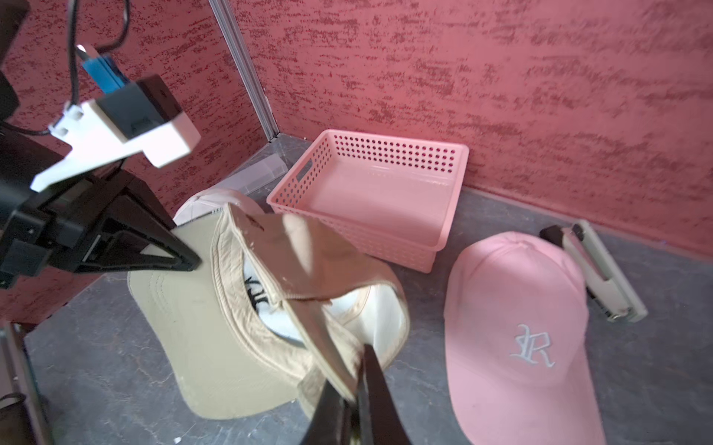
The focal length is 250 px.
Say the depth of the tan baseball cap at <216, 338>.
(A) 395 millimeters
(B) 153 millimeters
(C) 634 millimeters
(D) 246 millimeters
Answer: (D) 246 millimeters
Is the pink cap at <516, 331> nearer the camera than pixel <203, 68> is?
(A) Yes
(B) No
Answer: (A) Yes
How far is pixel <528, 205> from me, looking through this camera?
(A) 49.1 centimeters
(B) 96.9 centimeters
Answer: (A) 49.1 centimeters
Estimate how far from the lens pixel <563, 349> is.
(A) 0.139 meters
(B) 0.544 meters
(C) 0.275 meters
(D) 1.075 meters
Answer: (C) 0.275 meters
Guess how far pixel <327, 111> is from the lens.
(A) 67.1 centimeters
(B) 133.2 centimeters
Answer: (A) 67.1 centimeters
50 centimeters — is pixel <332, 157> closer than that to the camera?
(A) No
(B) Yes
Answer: (A) No
